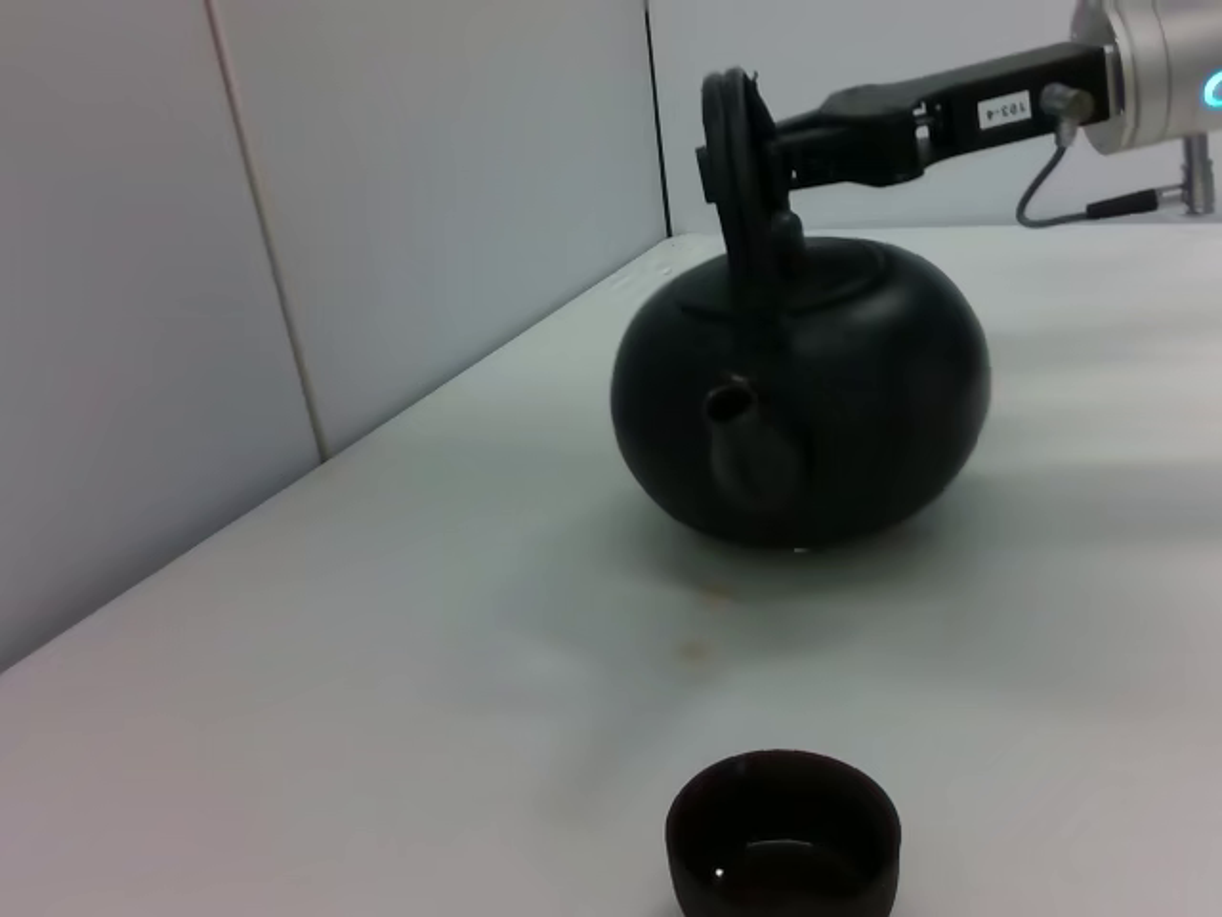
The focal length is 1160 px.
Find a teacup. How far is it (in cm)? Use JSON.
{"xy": [785, 835], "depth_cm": 28.2}
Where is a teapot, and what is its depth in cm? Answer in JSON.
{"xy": [802, 390], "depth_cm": 36.2}
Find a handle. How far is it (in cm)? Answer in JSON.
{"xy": [747, 191], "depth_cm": 36.3}
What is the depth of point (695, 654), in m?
0.368
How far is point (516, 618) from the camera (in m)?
0.404
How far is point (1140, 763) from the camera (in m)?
0.297
